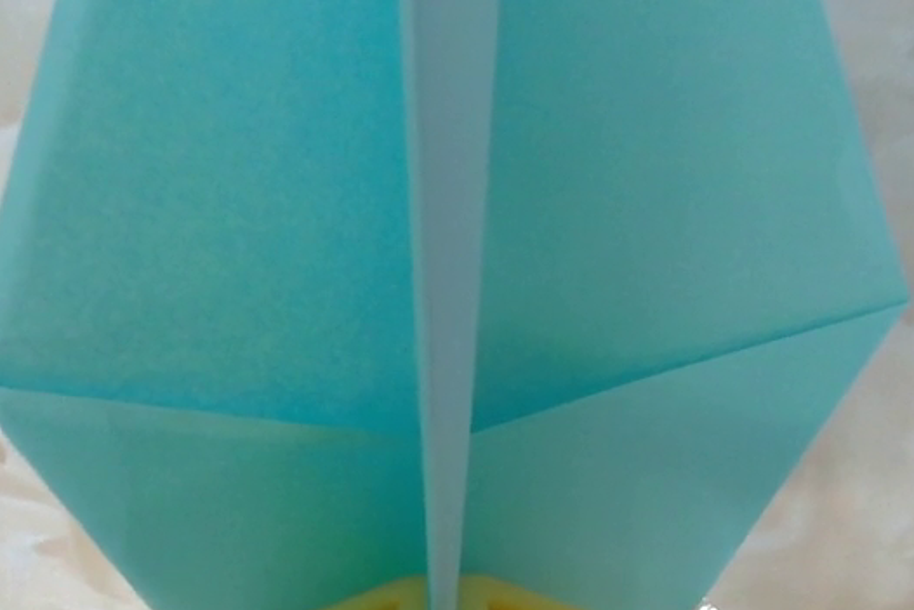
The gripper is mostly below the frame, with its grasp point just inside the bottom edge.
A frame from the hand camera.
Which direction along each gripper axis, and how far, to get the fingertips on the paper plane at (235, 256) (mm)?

Left by 30 mm, up by 42 mm, forward by 25 mm

